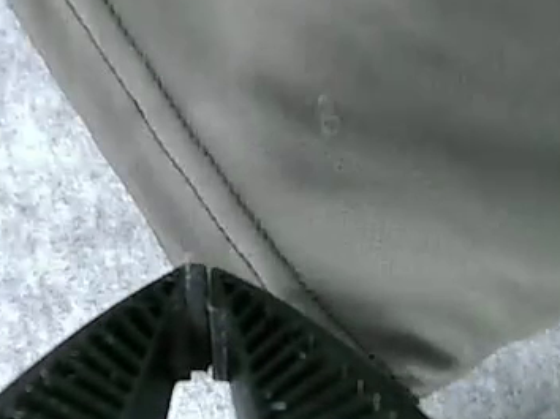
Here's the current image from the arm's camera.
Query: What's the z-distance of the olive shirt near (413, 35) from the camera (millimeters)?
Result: Approximately 144 mm.
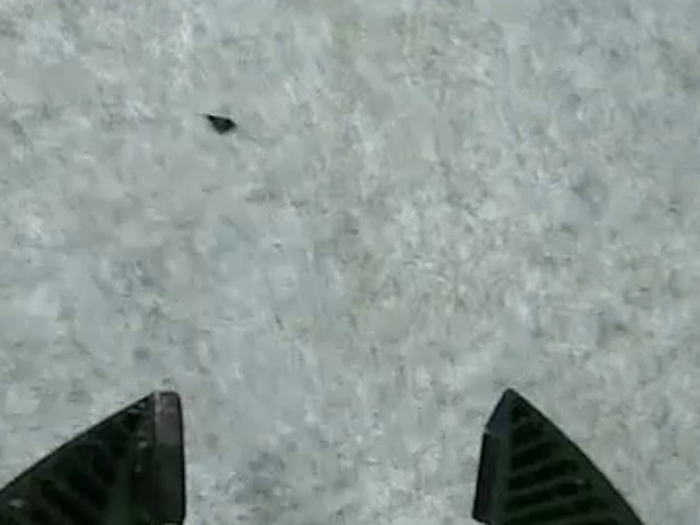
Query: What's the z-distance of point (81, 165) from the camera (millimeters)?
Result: Approximately 186 mm.
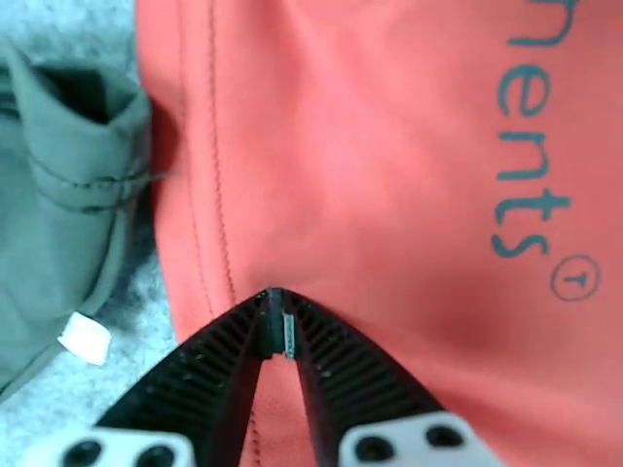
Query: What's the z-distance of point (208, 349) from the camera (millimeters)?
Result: Approximately 99 mm.
